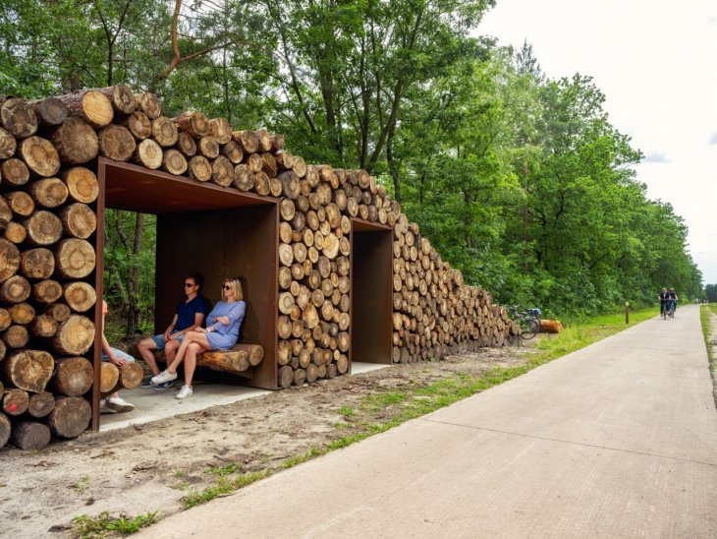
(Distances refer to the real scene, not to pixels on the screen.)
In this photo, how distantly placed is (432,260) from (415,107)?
8.26 m

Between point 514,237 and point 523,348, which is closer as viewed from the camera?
point 523,348

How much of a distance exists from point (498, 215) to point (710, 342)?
29.8ft

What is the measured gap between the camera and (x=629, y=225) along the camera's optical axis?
3375 centimetres

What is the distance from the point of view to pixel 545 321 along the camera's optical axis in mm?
16859

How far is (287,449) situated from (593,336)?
42.8 feet

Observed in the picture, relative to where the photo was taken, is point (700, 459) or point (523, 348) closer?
point (700, 459)

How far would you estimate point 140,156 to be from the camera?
4719 mm

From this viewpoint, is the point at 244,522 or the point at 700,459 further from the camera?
the point at 700,459

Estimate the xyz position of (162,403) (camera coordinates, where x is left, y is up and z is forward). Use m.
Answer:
(2.07, -1.42, 5.54)

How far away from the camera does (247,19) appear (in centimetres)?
1284

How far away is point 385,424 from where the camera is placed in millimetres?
4828

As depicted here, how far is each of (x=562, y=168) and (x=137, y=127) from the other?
25044 millimetres

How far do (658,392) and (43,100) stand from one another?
738 centimetres

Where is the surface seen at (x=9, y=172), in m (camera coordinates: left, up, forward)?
(2.54, 0.70, 3.81)

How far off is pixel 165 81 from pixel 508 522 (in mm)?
12272

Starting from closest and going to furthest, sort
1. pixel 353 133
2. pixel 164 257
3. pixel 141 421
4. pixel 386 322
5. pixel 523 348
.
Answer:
pixel 141 421 < pixel 164 257 < pixel 386 322 < pixel 523 348 < pixel 353 133

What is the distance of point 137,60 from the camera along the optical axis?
1167 centimetres

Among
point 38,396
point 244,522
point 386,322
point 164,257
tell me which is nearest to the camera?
point 244,522

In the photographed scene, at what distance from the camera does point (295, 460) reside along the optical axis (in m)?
3.74

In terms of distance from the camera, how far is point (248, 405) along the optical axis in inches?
218

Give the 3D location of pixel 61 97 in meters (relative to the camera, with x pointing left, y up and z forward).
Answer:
(2.50, 1.44, 4.41)

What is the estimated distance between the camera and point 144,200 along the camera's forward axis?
6219 millimetres
